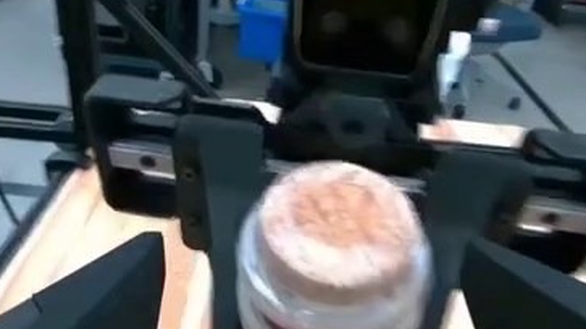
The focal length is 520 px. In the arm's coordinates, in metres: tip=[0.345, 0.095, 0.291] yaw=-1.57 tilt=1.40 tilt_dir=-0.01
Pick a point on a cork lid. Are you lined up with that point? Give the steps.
Cork lid: at (341, 229)
Going straight down, the gripper lands at: (317, 259)
Offset right in the picture ≈ 0.003 m
Offset up in the picture ≈ -0.005 m, ignoring height (the point only appears above the landing spot because of the viewpoint)
Picture right, in the arm's axes = (cos(yaw), sin(yaw)) = (cos(-1.57), sin(-1.57)) = (0.001, -1.000)
Picture up, in the arm's axes = (-sin(yaw), cos(yaw)) = (1.000, 0.001)
Move = offset right × picture right + offset up × picture up = 0.003 × (0.001, -1.000) + (-0.005) × (1.000, 0.001) = (-0.005, -0.003) m
Goal = tip + move = (0.345, 0.095) + (-0.005, -0.003) = (0.340, 0.092) m
Distance to move = √((-0.005)² + (-0.003)²) = 0.006 m
Lined up (within 0.02 m)? 0.006 < 0.02, so yes
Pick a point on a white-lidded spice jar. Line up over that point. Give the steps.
White-lidded spice jar: at (334, 279)
Going straight down, the gripper lands at: (317, 259)
Offset right in the picture ≈ 0.001 m
Offset up in the picture ≈ -0.015 m
Picture right, in the arm's axes = (cos(yaw), sin(yaw)) = (cos(-1.57), sin(-1.57)) = (0.001, -1.000)
Picture up, in the arm's axes = (-sin(yaw), cos(yaw)) = (1.000, 0.001)
Move = offset right × picture right + offset up × picture up = 0.001 × (0.001, -1.000) + (-0.015) × (1.000, 0.001) = (-0.015, -0.001) m
Goal = tip + move = (0.345, 0.095) + (-0.015, -0.001) = (0.330, 0.094) m
Distance to move = √((-0.015)² + (-0.001)²) = 0.015 m
Lined up already (within 0.02 m)? 0.015 < 0.02, so yes
